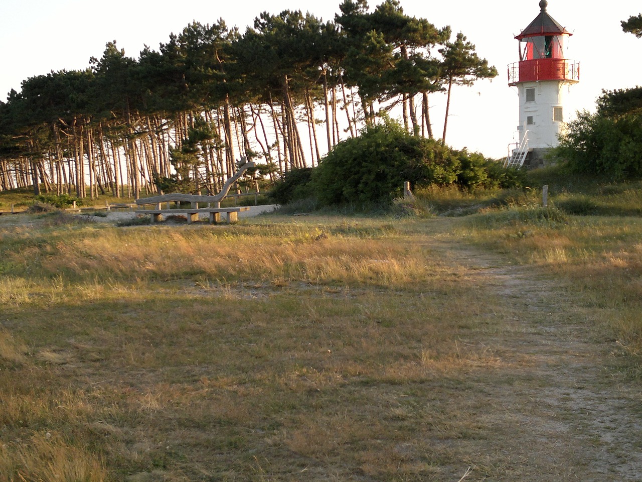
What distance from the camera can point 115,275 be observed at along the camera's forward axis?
1162 cm

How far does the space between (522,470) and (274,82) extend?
43.4 meters

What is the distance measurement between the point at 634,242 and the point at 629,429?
30.7 ft

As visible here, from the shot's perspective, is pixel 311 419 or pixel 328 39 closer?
pixel 311 419

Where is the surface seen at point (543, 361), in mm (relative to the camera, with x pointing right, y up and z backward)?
(2170, -1172, -6184)

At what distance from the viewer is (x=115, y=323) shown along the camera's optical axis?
8070 millimetres

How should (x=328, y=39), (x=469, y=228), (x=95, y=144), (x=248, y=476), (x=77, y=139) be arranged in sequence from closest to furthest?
(x=248, y=476) < (x=469, y=228) < (x=328, y=39) < (x=77, y=139) < (x=95, y=144)

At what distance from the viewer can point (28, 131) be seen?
63.0m

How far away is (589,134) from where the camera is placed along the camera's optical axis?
31312 mm

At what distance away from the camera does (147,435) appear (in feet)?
15.4

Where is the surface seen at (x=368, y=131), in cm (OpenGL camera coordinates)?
(225, 514, -2973)

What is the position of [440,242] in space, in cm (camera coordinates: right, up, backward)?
(291, -3, -1545)

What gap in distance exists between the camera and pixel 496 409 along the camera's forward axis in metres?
4.96

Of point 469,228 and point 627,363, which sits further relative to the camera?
point 469,228

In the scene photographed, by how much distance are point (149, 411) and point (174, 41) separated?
162 ft

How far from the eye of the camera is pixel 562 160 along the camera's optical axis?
32781mm

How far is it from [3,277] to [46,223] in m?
13.6

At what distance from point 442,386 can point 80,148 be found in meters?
63.3

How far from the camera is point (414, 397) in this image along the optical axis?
5.29 metres

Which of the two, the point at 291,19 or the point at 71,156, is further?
the point at 71,156

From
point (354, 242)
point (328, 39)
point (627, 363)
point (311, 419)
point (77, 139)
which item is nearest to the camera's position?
point (311, 419)

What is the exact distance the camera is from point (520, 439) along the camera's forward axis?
14.5 ft

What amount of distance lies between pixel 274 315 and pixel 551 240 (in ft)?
26.0
